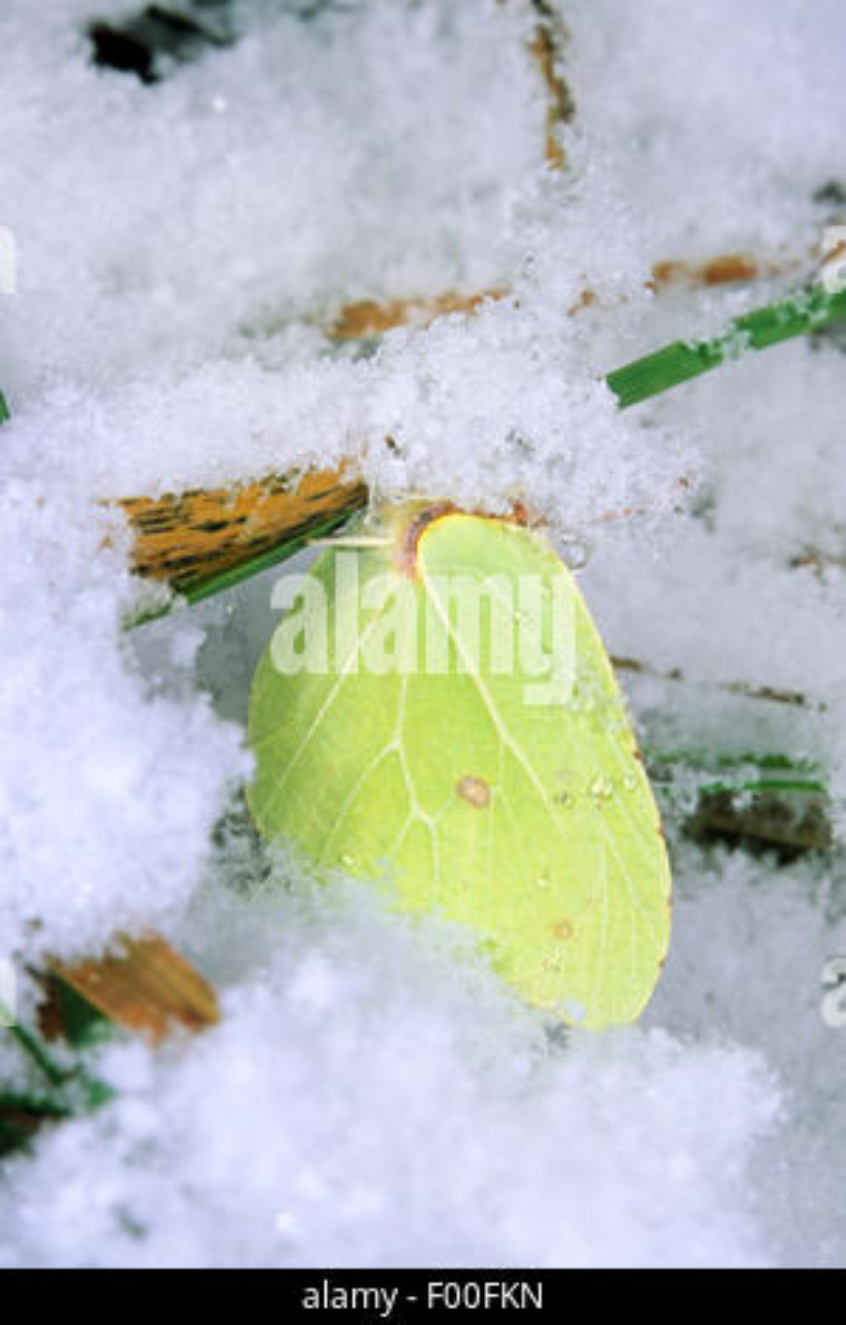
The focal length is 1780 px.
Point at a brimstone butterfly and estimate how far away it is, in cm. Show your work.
Position in the image: (469, 756)
Opposite edges: (334, 548), (638, 1010)
Size in pixels = sqrt((638 - 334)^2 + (1010 - 548)^2) = 553 px
Real size: about 3.2 cm
Depth = focal length * real size / size in pixels = 1780 * 3.2 / 553 = 10.3 cm
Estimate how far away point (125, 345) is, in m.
0.117
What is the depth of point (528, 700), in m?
0.101
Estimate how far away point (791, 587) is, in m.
0.133
